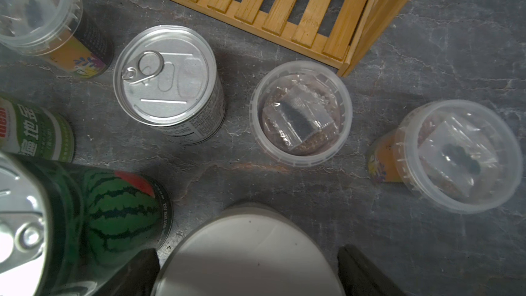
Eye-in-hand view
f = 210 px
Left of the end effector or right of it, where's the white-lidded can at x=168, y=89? left
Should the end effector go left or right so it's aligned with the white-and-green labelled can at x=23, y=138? left
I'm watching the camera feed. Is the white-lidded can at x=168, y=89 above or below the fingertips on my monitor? above
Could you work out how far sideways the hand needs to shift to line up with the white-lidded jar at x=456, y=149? 13.9 centimeters to the right
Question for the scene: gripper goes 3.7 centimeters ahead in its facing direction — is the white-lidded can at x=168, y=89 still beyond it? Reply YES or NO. YES
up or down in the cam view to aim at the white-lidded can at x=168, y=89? up
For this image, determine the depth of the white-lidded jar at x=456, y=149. ~13.7 centimeters
